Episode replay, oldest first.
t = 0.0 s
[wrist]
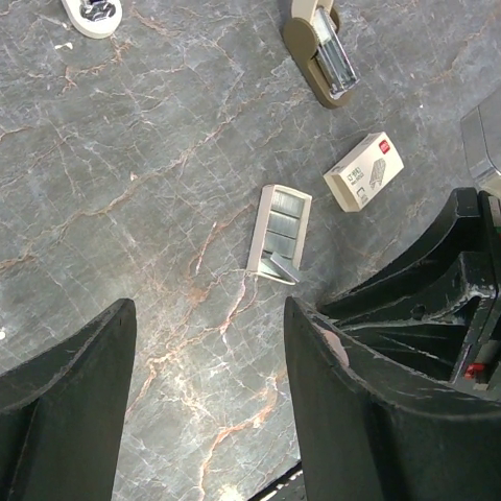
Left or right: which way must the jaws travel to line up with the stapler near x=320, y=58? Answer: right
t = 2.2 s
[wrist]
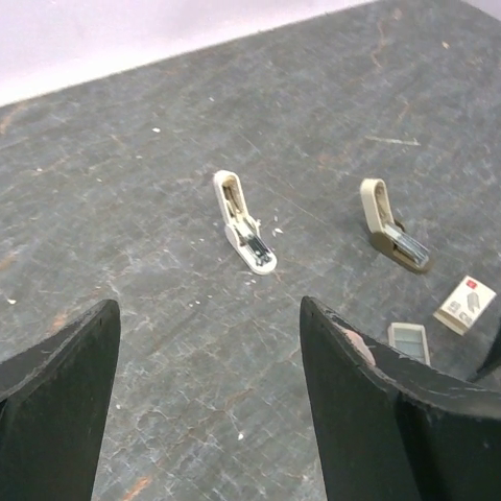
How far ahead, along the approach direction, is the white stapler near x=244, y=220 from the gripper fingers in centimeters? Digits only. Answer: 24.5
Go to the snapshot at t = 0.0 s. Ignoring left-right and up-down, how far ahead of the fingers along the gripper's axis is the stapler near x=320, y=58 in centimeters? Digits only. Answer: 19.8
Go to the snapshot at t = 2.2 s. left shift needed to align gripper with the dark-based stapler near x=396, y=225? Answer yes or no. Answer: No.
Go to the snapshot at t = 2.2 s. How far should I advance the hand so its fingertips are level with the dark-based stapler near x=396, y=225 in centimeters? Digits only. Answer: 23.7
